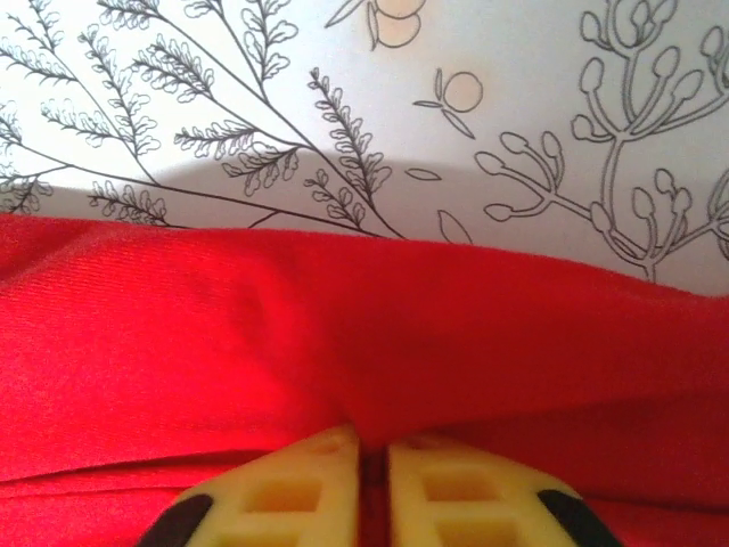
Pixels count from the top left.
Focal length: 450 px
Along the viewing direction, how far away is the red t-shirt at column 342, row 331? 8.3 centimetres
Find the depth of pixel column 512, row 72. 7.6 centimetres
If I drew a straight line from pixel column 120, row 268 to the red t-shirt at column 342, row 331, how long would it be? 4.3 centimetres
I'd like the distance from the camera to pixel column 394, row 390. 8.3 centimetres
